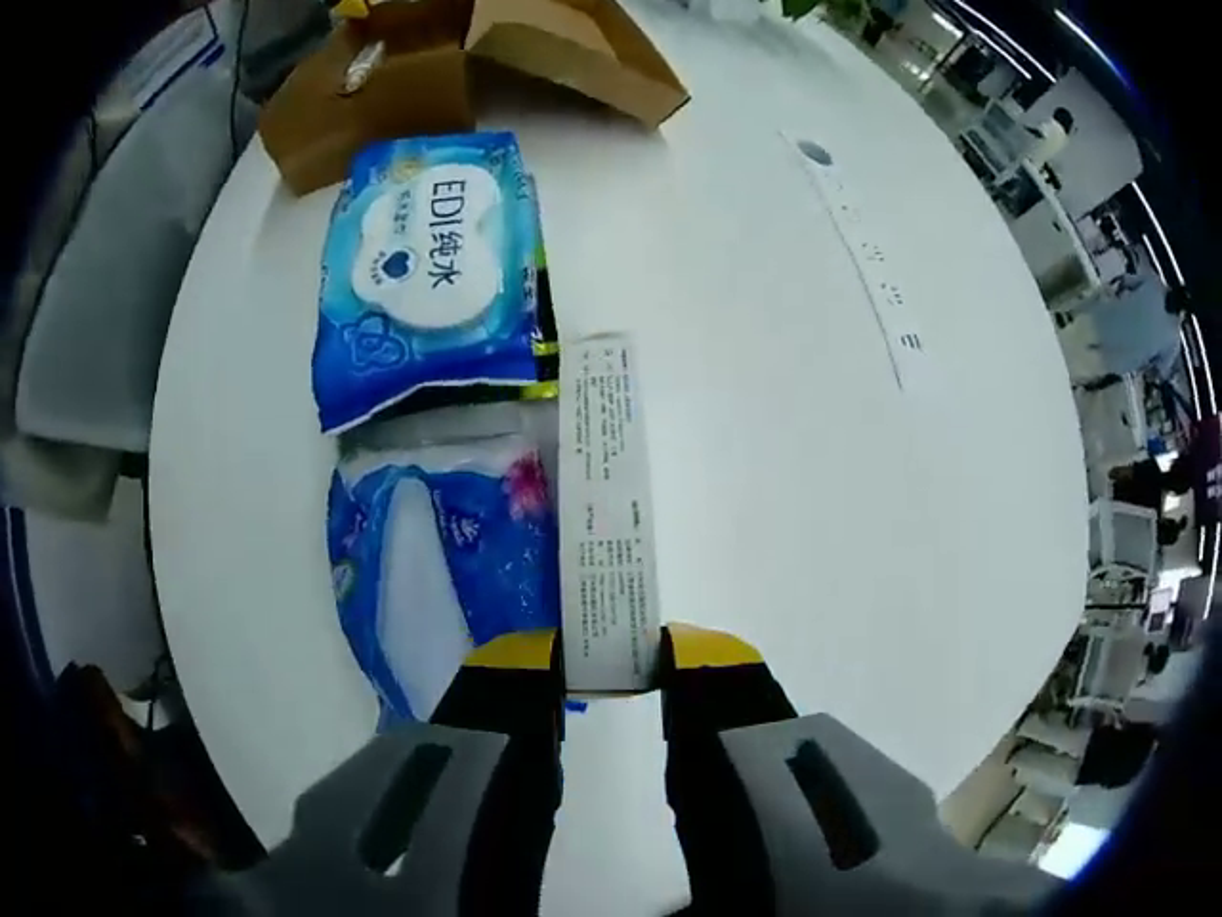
**Question:** For grasp planning: is the width of the narrow white carton near [608, 572] more than 0.58 in? (Y/N)
**Answer:** Y.

**Question:** what's the camera-frame offset from the blue wipes pack near [430, 276] to the narrow white carton near [608, 572] (left/right, up/down, forward/back)? I need it in inches.
**Answer:** right by 3.2, then down by 4.5, then back by 1.8

